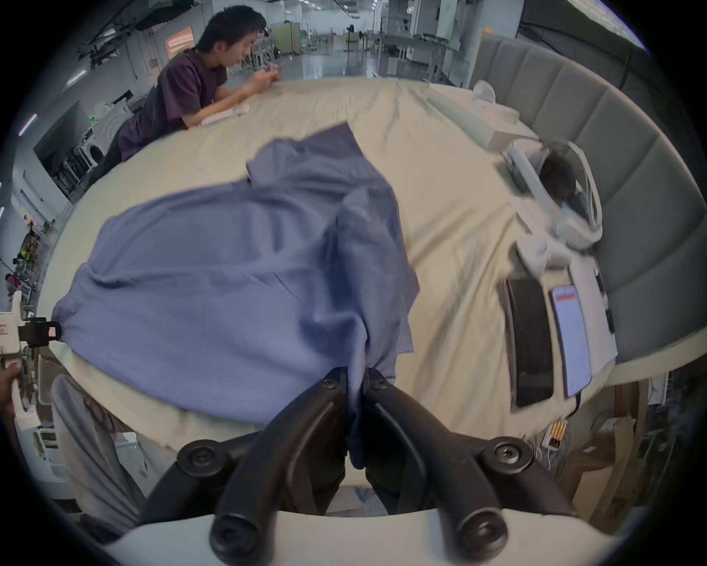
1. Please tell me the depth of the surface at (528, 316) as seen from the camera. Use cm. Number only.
19
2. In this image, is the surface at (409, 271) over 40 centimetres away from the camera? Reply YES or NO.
NO.
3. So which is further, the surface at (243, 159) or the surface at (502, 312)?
surface at (243, 159)
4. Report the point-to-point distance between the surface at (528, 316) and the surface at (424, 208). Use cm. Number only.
19
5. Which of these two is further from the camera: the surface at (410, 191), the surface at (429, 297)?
surface at (410, 191)
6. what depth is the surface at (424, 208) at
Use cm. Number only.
25
